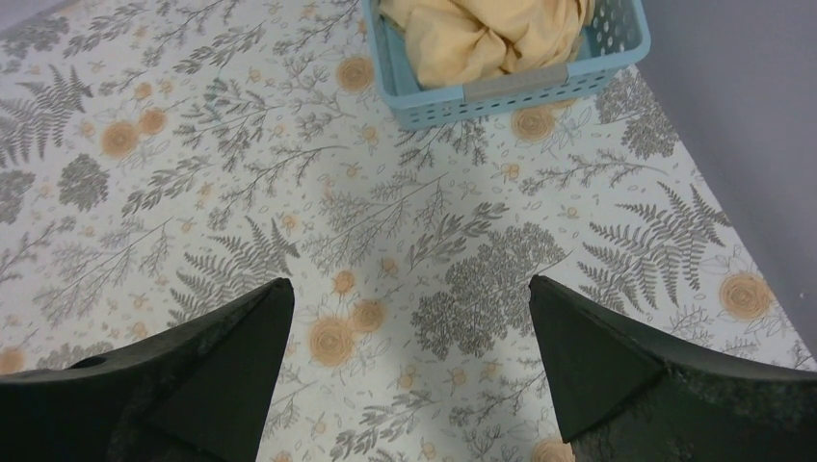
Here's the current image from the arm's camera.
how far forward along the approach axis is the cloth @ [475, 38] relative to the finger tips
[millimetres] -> 275 millimetres
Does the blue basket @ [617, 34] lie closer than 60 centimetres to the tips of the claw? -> yes
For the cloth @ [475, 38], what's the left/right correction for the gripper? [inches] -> right 2.1 inches
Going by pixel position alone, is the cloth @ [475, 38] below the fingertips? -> no
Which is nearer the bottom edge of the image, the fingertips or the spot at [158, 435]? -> the spot at [158, 435]
